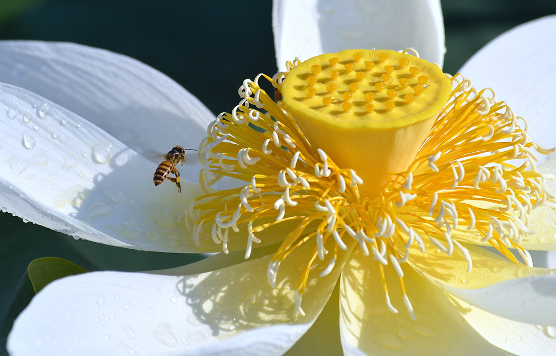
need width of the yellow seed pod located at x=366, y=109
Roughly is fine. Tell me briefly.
Around 3 cm, I'd say.

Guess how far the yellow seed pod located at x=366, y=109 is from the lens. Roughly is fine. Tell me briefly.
Around 18 cm.

